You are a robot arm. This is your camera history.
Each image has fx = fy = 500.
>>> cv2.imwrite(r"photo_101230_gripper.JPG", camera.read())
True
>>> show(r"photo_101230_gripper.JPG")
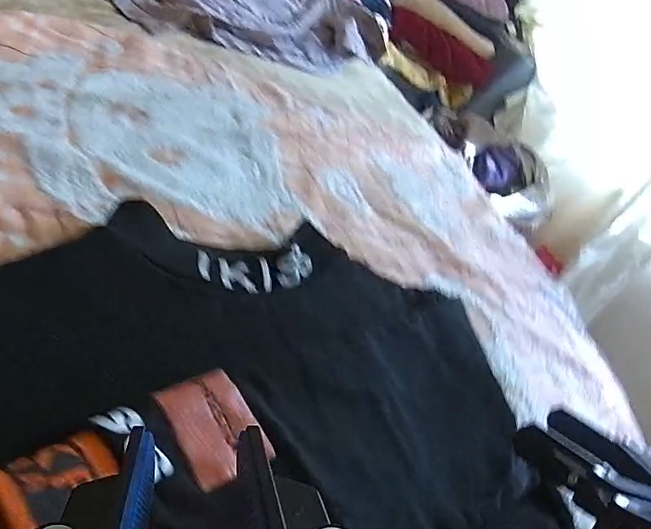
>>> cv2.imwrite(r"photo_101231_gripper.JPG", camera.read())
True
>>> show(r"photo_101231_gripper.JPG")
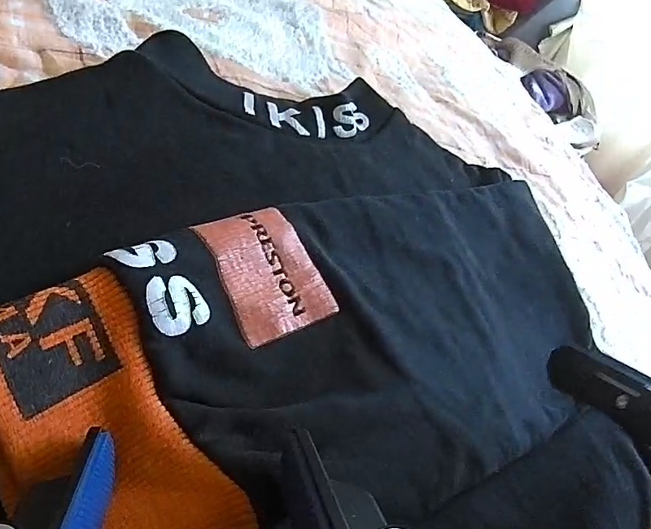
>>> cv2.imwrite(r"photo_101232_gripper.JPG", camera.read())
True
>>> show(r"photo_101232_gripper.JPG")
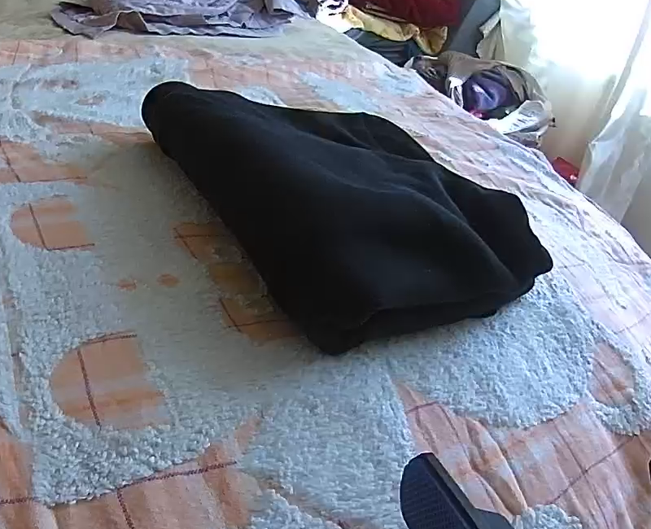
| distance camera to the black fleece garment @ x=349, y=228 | 23 centimetres. |
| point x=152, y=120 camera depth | 34 centimetres. |
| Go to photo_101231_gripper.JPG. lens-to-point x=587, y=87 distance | 164 centimetres. |
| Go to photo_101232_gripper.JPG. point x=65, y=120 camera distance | 37 centimetres. |
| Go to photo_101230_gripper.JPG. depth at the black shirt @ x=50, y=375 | 16 centimetres. |
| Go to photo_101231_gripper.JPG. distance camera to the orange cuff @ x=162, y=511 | 9 centimetres. |
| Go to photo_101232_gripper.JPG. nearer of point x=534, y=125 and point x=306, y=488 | Point x=306, y=488. |
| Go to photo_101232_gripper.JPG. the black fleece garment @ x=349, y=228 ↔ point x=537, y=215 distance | 35 centimetres. |
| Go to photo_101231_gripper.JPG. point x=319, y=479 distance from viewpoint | 9 centimetres. |
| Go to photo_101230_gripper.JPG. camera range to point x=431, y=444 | 28 centimetres. |
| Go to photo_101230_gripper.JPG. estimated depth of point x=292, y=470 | 21 centimetres. |
